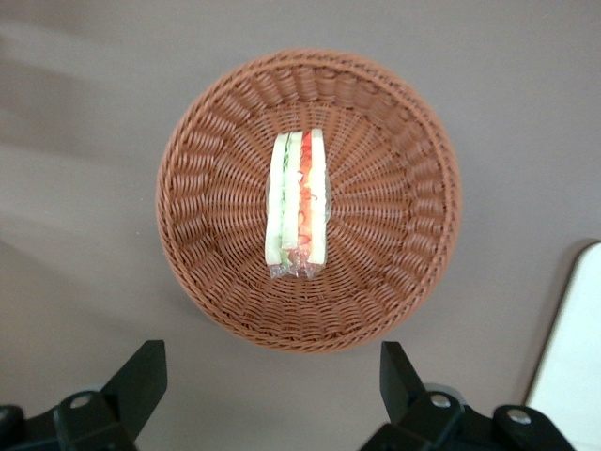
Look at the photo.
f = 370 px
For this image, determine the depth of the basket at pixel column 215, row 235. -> 39.7 centimetres
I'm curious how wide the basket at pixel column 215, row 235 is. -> 29.1 centimetres
